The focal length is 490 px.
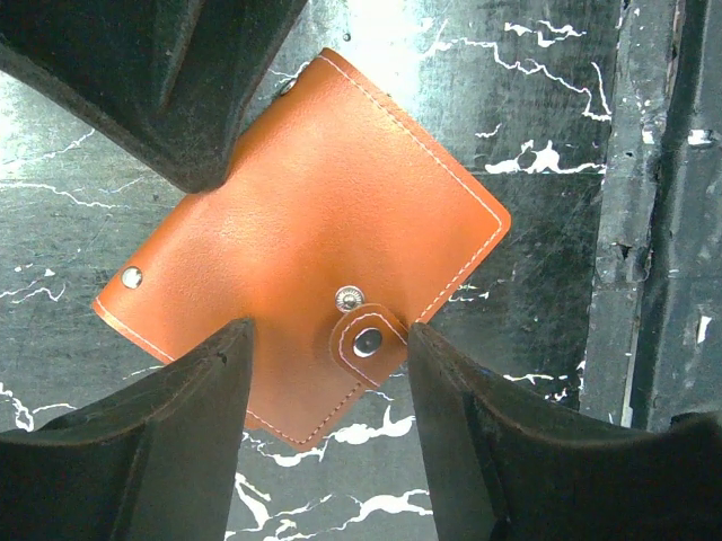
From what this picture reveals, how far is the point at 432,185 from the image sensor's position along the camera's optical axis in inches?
5.72

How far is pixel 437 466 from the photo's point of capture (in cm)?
10.5

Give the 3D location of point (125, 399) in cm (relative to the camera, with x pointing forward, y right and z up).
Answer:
(8.3, -4.1, -2.3)

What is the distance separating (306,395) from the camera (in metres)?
0.152

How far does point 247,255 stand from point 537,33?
0.117 meters

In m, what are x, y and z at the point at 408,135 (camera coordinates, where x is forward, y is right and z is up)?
(0.141, 0.014, 0.039)

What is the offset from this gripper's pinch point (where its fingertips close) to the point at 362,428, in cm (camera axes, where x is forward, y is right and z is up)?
(3.0, 1.1, -3.9)

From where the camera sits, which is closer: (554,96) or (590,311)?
(554,96)

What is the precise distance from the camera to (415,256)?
0.149 meters

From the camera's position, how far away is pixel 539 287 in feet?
0.593

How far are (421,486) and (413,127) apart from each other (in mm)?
134

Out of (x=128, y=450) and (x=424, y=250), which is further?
(x=424, y=250)

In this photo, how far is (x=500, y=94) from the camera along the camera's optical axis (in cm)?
16.2

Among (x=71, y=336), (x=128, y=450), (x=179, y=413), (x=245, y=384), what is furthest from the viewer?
(x=71, y=336)

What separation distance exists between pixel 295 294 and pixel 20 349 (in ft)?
0.298

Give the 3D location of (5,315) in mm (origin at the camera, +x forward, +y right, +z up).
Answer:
(146, -112, -14)

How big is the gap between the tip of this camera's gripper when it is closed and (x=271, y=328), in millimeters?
17

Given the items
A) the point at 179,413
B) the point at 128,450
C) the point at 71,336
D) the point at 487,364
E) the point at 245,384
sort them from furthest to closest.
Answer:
1. the point at 487,364
2. the point at 71,336
3. the point at 245,384
4. the point at 179,413
5. the point at 128,450

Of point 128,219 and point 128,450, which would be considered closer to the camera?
point 128,450

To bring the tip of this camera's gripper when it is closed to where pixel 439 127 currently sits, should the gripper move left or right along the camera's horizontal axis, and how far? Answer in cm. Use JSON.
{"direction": "right", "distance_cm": 3.6}

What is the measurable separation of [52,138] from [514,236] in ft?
0.496

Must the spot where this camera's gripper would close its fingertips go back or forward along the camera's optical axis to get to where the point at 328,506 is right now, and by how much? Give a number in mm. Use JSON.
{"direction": "forward", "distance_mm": 35}

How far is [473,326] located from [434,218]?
0.167ft

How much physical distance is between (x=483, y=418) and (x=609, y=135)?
0.138m

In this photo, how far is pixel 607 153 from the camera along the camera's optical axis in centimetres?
17.4

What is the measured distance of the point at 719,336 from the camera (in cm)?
20.6

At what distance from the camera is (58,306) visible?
0.148 meters
